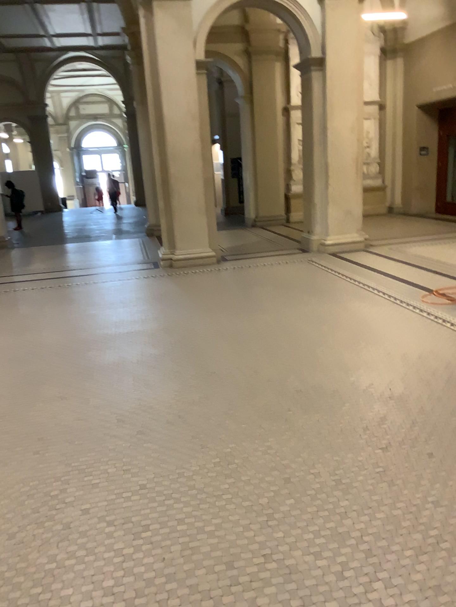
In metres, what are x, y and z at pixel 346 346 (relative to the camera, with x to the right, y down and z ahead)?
(1.03, 0.42, 4.32)

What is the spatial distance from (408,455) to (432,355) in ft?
5.00

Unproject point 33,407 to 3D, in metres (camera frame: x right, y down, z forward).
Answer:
(-1.34, 0.77, 3.49)

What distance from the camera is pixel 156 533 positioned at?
2.20 m

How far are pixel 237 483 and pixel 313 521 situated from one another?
447 mm

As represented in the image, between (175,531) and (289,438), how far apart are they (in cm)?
94

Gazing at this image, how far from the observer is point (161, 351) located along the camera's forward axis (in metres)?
4.46

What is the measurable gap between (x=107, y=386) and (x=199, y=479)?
1.45 m

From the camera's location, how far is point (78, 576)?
2004 mm

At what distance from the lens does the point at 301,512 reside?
228 centimetres

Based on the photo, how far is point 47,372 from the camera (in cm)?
411

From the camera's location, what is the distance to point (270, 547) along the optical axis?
2.08 metres

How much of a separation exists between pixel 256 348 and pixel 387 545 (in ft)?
8.01

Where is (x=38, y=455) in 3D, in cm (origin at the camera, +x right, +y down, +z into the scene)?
(-108, 91, 289)

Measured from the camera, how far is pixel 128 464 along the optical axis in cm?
274

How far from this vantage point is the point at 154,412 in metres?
3.33

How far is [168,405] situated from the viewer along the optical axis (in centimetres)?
342

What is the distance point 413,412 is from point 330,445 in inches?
26.2
